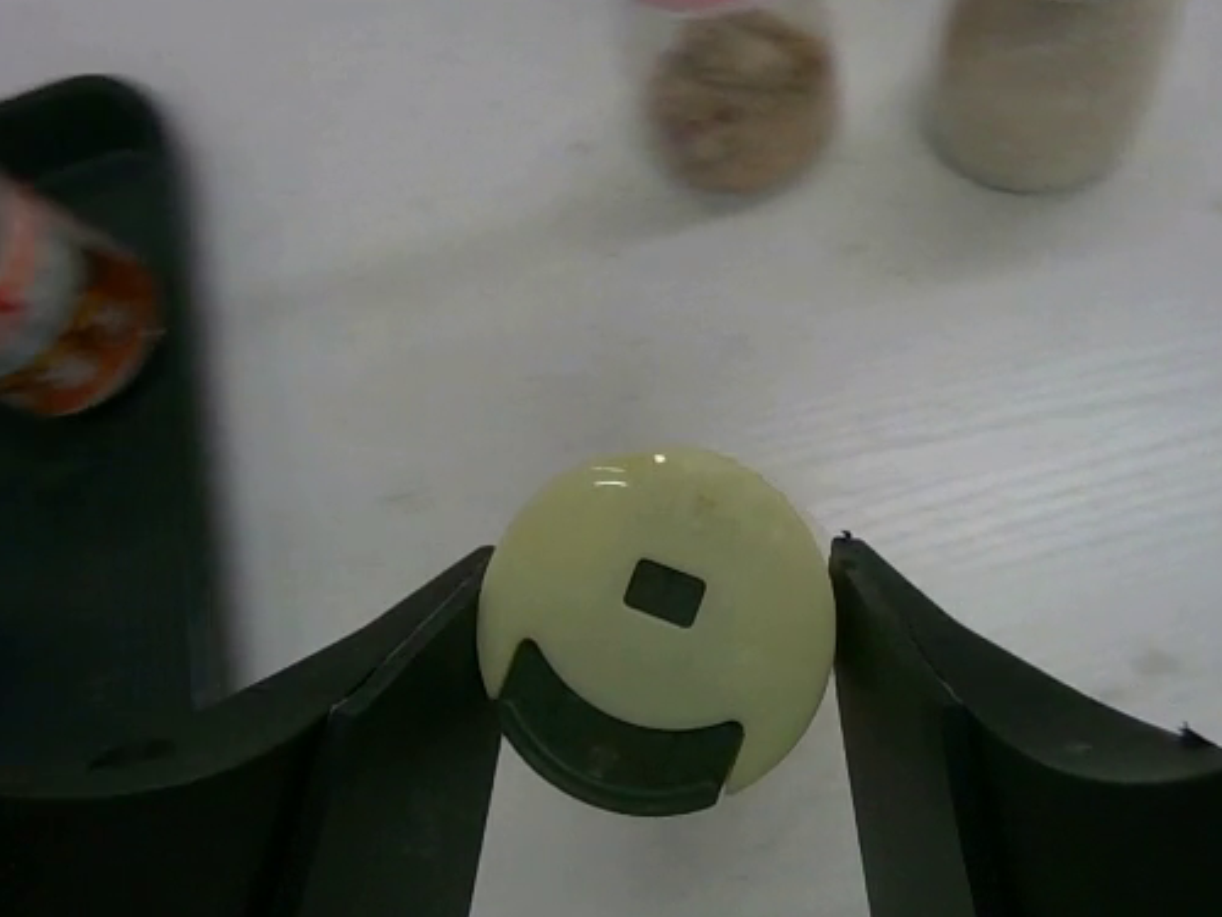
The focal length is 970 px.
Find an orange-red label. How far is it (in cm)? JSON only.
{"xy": [40, 299], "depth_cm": 27.0}
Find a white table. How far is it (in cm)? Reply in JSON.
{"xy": [1189, 434], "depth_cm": 25.1}
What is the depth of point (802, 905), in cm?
23.7
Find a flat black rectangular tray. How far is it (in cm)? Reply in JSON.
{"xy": [64, 580], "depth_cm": 29.3}
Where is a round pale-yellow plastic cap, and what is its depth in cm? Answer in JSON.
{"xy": [687, 512], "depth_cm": 11.8}
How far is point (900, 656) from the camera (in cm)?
9.7
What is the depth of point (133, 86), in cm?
31.7
